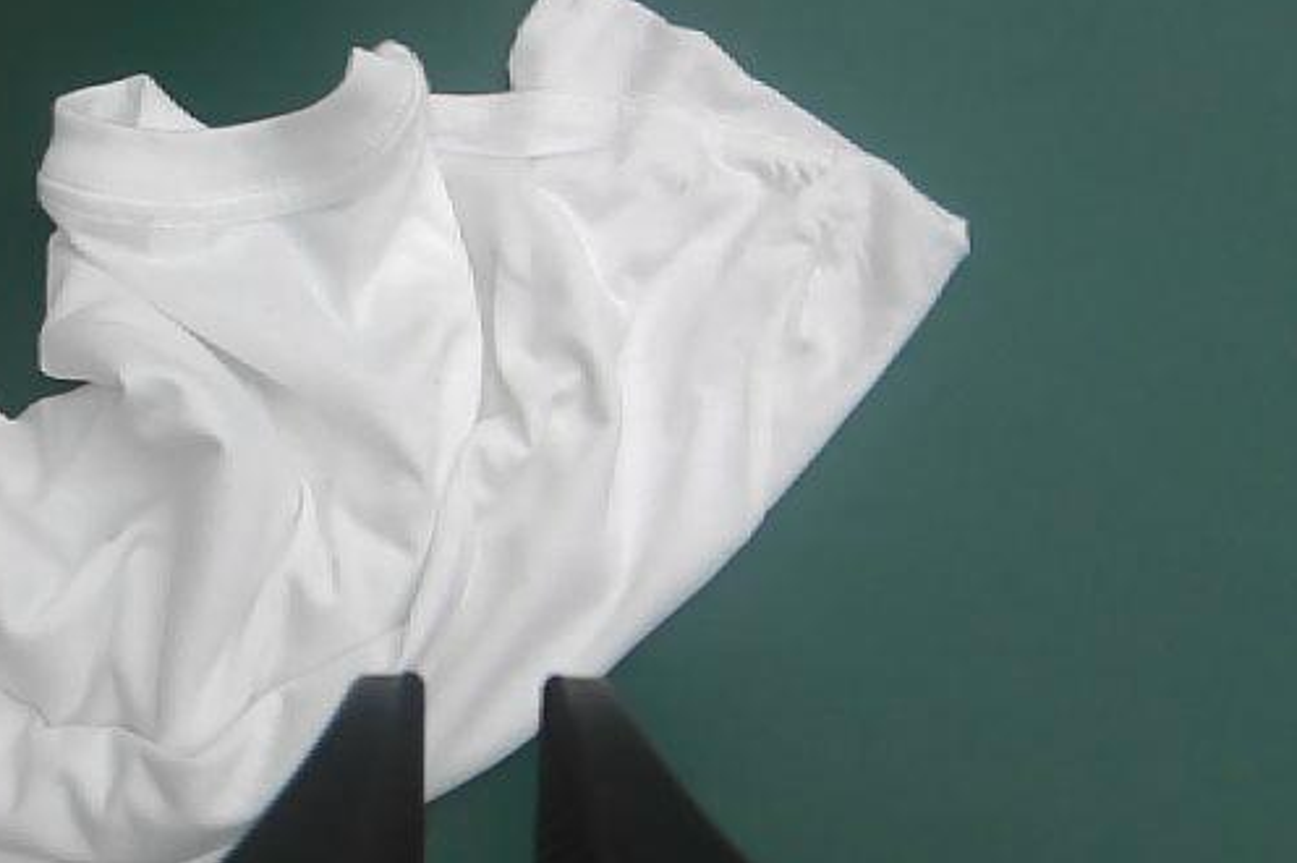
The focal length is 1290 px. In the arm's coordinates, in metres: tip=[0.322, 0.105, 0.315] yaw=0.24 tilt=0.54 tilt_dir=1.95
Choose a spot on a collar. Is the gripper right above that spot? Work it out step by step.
Collar: at (236, 152)
Where the gripper would land: (536, 696)
Gap right in the picture ~ -0.086 m
Gap up in the picture ~ 0.151 m
Picture right, in the arm's axes = (cos(yaw), sin(yaw)) = (cos(0.24), sin(0.24)) = (0.971, 0.238)
Picture up, in the arm's axes = (-sin(yaw), cos(yaw)) = (-0.238, 0.971)
Move = gap right * picture right + gap up * picture up = -0.086 * (0.971, 0.238) + 0.151 * (-0.238, 0.971) = (-0.119, 0.126) m
Target = tip + move = (0.322, 0.105) + (-0.119, 0.126) = (0.203, 0.231) m
Distance to move = sqrt((-0.119)**2 + 0.126**2) = 0.173 m
Lined up (within 0.02 m)? 0.173 >= 0.02, so no
